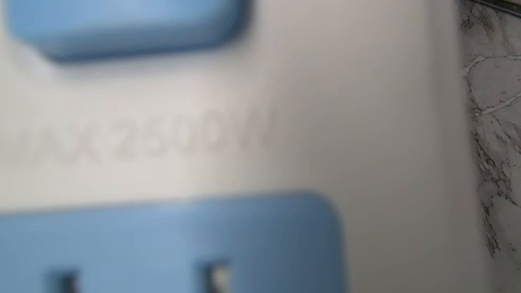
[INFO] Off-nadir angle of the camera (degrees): 29
